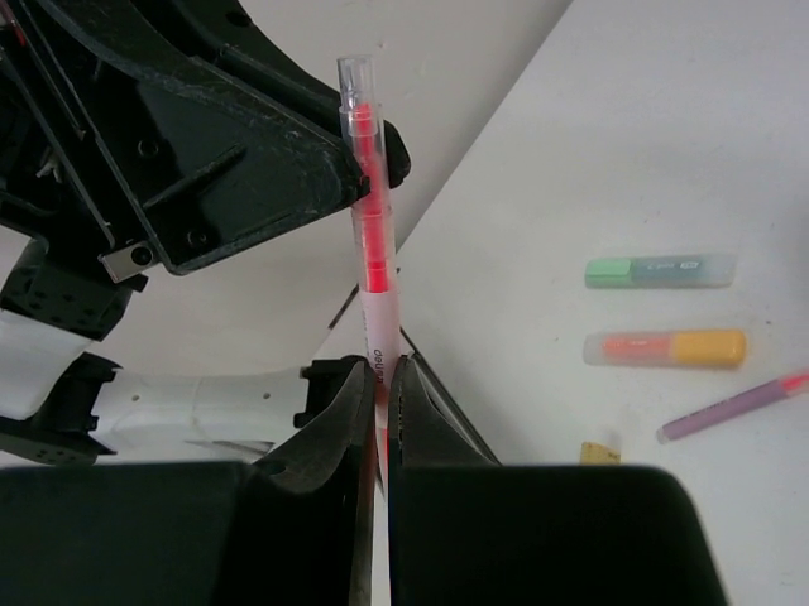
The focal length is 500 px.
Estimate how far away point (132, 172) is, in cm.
14.7
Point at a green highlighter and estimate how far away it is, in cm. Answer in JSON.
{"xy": [659, 270], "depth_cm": 38.7}
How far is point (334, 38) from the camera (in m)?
0.593
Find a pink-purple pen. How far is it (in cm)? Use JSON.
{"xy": [740, 407], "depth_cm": 31.3}
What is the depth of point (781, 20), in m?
0.405
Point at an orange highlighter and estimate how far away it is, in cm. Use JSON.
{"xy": [666, 347], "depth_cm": 35.5}
